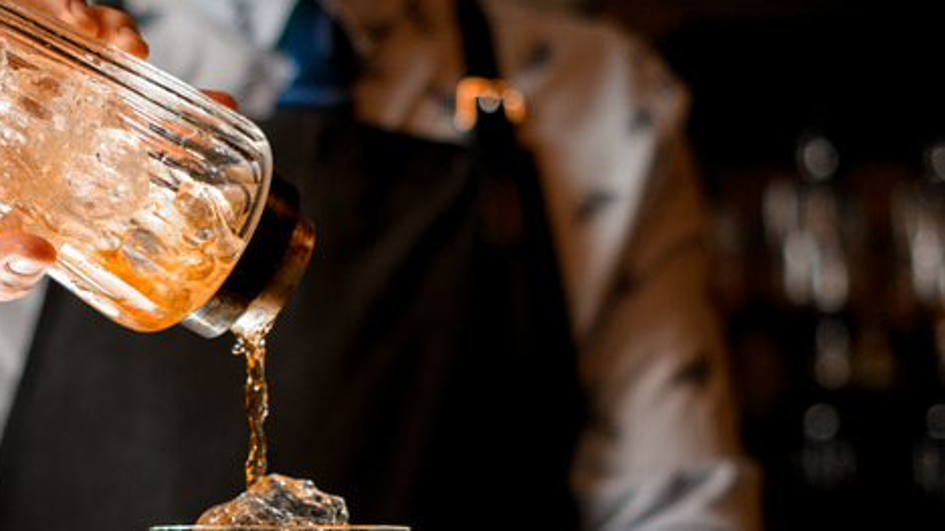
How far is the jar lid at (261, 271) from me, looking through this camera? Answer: 83.2 centimetres.
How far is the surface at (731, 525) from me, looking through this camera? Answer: 122.9 centimetres.
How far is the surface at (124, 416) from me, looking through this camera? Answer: 121.8 centimetres.
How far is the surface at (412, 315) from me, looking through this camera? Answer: 122.9 centimetres.
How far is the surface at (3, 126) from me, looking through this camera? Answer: 81.5 centimetres.
